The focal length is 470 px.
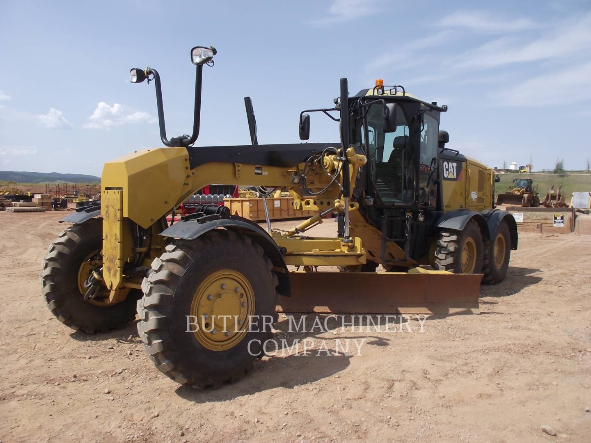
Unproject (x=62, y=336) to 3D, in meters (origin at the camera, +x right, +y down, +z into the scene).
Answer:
(-2.45, 1.21, 4.91)

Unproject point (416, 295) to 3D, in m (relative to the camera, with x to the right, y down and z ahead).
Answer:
(1.55, 0.94, 5.95)

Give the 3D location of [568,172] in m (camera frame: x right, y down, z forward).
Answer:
(31.70, -5.70, 54.22)

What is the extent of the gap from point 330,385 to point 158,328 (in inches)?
56.5

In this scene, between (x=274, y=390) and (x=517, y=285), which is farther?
(x=517, y=285)

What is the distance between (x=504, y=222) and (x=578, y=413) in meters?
5.67

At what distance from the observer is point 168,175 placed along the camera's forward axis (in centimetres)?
425

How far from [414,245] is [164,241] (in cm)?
415

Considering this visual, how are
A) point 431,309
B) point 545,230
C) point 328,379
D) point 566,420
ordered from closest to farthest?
point 566,420 → point 328,379 → point 431,309 → point 545,230

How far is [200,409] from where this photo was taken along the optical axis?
3.37 m

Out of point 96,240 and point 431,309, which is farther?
point 431,309

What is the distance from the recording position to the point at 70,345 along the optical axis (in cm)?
465

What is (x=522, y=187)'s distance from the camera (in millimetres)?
28406

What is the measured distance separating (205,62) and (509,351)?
12.8 feet

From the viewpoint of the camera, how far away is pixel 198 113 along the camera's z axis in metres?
4.21

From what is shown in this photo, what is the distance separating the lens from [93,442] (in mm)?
2938

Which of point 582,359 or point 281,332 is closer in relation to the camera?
point 582,359

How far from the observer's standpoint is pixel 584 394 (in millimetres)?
3580

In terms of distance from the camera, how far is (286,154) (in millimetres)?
5449

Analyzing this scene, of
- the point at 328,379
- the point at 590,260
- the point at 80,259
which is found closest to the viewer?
the point at 328,379

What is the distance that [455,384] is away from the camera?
12.4ft

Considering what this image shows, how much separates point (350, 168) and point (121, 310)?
122 inches

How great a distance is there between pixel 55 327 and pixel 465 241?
5548 millimetres
